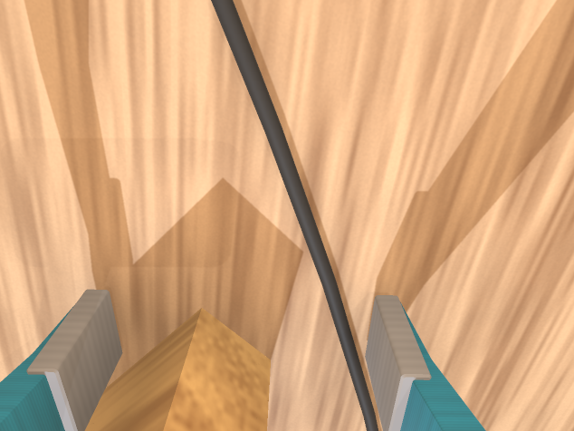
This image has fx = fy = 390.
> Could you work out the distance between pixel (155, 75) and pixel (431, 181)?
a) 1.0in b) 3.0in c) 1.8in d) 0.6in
b
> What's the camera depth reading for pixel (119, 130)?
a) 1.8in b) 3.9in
b
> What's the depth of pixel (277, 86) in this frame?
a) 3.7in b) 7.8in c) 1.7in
a
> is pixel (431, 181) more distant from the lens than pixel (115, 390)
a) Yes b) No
b
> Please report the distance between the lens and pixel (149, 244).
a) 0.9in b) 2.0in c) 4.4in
c
